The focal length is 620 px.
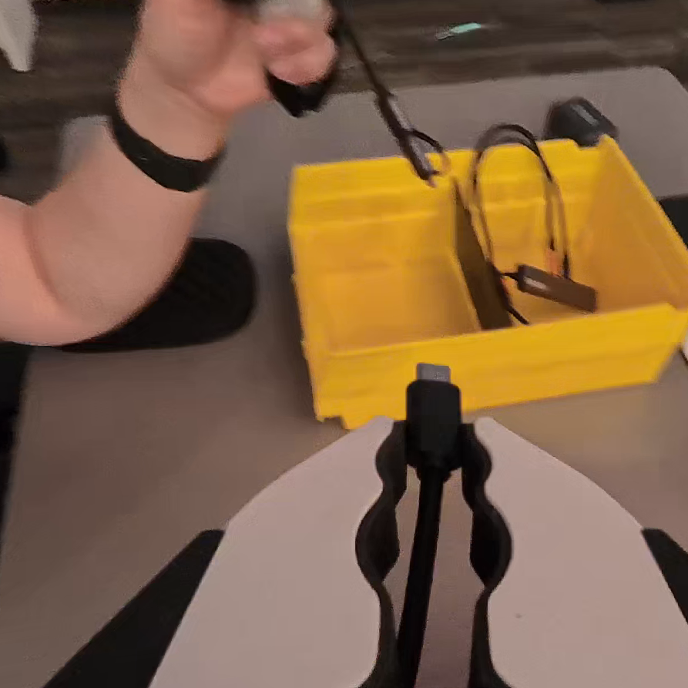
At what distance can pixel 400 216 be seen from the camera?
0.59m

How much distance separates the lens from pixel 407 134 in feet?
1.22

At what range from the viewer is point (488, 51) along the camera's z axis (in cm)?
258.6

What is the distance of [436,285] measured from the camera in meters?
0.60

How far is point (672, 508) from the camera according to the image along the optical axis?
41.6cm

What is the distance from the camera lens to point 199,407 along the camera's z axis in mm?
526
